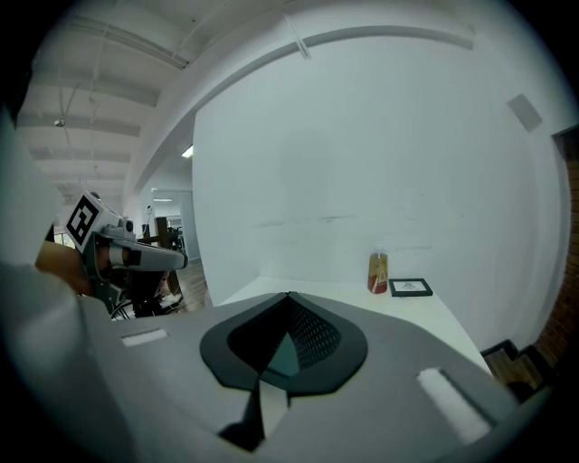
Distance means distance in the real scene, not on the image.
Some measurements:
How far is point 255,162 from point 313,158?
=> 0.303 m
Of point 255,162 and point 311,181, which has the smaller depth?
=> Point 311,181
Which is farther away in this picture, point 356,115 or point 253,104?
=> Point 253,104
